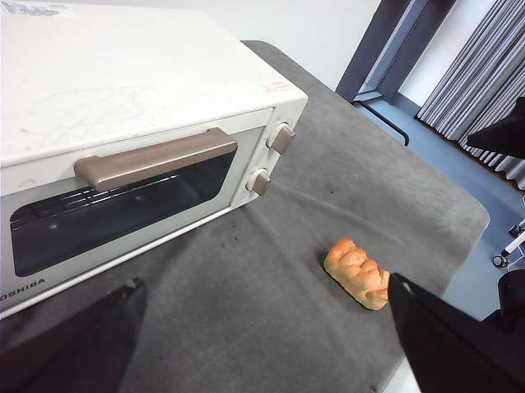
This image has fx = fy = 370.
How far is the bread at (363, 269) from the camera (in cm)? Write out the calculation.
True size ≈ 5.9 cm
Endpoints: (345, 290), (374, 259)
Apparent size = √((374 − 345)² + (290 − 259)²) = 42 px
Distance from the camera = focal length × true size ÷ apparent size = 370 × 5.9 ÷ 42 = 52.0 cm
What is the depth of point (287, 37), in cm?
118.3
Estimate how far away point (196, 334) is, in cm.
39.9
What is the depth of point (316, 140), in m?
0.81
